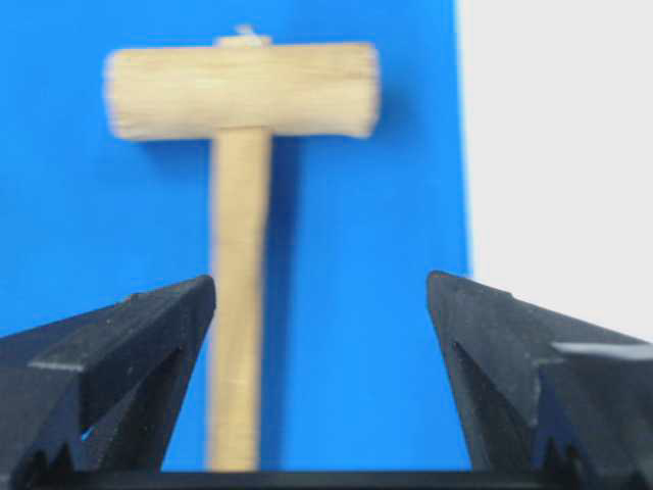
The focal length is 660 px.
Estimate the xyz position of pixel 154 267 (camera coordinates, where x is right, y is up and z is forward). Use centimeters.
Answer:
(-7.4, -0.6, 29.3)

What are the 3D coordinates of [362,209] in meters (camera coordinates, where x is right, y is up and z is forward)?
(0.018, 0.020, 0.298)

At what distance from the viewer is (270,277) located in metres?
0.289

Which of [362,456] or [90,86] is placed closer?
[362,456]

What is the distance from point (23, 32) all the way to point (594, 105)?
0.292 meters

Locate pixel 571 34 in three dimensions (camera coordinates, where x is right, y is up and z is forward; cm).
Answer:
(12.5, 11.0, 33.1)

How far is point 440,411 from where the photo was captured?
0.866ft

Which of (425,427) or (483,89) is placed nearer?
(425,427)

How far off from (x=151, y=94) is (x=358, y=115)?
0.289ft

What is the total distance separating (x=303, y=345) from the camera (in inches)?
10.88

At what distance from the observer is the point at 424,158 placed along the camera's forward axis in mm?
307

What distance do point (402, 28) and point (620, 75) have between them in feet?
0.356

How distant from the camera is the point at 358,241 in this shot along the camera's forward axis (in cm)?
29.3

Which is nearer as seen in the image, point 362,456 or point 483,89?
point 362,456

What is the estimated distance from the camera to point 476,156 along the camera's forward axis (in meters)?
0.307

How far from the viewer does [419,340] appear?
27.4 centimetres

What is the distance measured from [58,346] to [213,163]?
0.747ft

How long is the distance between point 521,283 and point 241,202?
0.125 m

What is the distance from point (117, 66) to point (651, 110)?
0.243 metres

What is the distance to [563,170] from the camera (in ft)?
0.996

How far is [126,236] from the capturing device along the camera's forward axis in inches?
11.81
